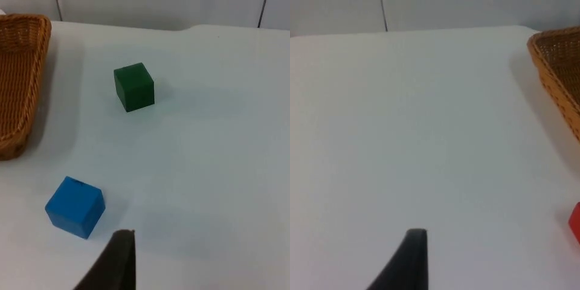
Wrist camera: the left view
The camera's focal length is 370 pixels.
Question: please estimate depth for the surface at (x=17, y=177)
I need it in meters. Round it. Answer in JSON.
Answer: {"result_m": 0.52}

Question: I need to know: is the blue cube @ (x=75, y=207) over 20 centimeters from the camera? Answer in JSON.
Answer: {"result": true}

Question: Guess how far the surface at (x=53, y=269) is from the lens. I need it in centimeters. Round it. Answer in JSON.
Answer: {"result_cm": 43}

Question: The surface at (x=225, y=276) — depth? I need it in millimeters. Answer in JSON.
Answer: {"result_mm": 422}

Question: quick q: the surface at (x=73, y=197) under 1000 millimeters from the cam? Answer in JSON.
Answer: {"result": true}

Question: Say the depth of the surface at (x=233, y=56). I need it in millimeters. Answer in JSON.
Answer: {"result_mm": 662}

